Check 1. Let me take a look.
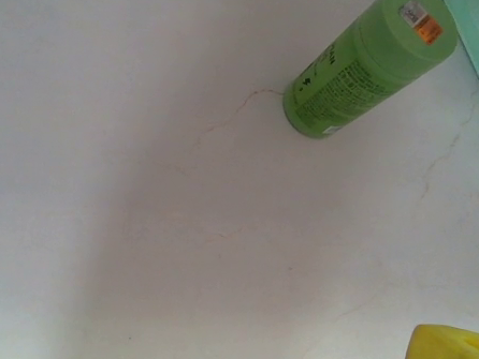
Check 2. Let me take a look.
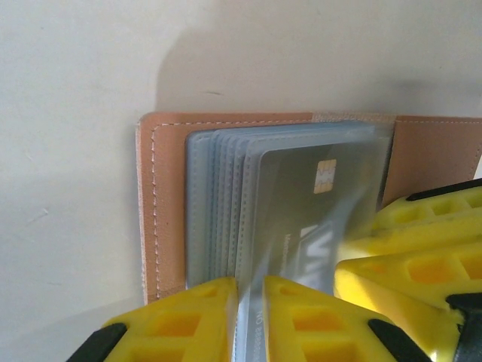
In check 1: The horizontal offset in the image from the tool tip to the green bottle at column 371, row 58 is 97 millimeters to the right.
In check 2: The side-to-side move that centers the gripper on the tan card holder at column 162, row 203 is 22 millimeters to the left.
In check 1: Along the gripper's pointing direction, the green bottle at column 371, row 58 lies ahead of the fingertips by 170 millimeters.
